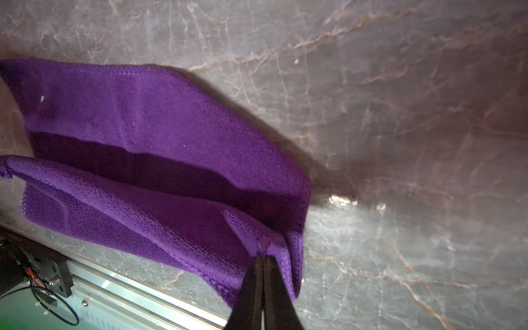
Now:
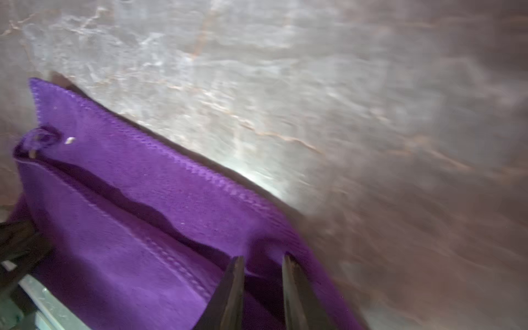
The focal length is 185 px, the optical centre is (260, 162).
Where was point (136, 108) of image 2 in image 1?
[49, 21]
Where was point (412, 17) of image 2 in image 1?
out of view
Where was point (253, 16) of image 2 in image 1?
out of view
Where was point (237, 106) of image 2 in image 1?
out of view
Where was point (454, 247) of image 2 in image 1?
out of view
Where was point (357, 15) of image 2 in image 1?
out of view
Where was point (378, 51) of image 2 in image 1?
out of view
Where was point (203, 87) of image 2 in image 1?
out of view
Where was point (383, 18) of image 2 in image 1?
out of view
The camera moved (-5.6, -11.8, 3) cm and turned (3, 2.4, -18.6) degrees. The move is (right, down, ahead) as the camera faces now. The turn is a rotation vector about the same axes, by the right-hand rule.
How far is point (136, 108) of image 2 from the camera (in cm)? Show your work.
Match in image 1: (49, 21)
Lens distortion: small, but non-square pixels can throw off triangulation
Depth ≈ 12.1 cm
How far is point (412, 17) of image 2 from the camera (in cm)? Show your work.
Match in image 1: out of view, so can't triangulate
Depth ≈ 7.0 cm
